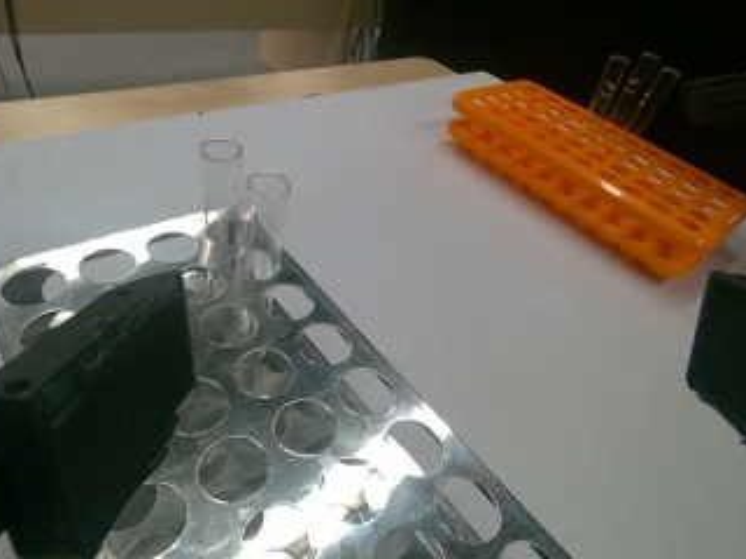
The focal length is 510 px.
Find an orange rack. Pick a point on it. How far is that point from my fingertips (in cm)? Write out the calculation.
Where the fingertips would meet: at (432, 308), depth ≈ 11.2 cm
Orange rack: at (649, 203), depth ≈ 36.7 cm
Forward = object depth − fingertip depth = 36.7 − 11.2 = 25.5 cm
Right of the fingertips ≈ 18.3 cm
Down from the fingertips ≈ -6.1 cm
Total distance = √(forward² + right² + down²) = √(25.5² + 18.3² + (-6.1)²) = 32.0 cm
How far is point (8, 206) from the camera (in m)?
0.29
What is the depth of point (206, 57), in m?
2.06
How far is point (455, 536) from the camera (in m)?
0.13
